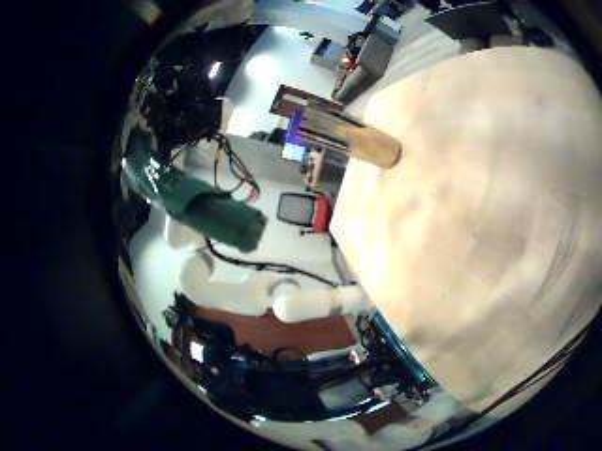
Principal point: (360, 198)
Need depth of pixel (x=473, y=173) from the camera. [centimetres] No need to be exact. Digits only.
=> 21
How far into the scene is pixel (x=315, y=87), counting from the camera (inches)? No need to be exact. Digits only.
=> 110
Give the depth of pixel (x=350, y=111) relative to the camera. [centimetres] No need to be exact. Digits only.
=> 256
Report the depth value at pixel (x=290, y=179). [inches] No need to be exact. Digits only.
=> 87
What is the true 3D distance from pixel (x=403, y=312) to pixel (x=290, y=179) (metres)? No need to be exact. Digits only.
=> 2.41
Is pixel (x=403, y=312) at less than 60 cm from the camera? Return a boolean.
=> true
